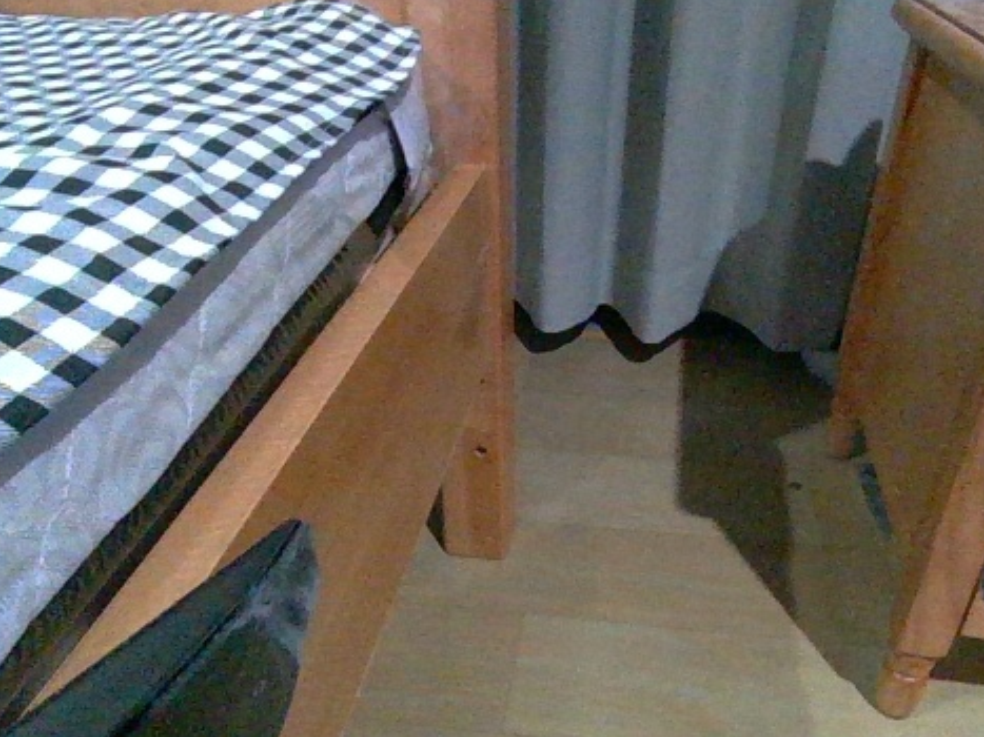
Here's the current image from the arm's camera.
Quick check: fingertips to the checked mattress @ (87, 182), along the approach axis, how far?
7.8 in

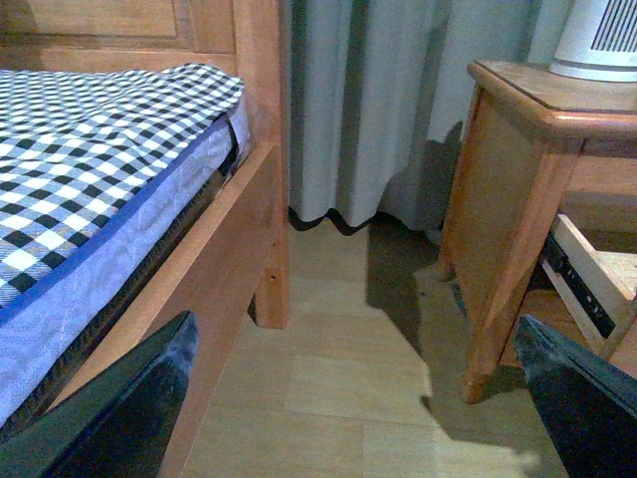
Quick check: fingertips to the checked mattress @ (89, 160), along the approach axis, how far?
7.0 in

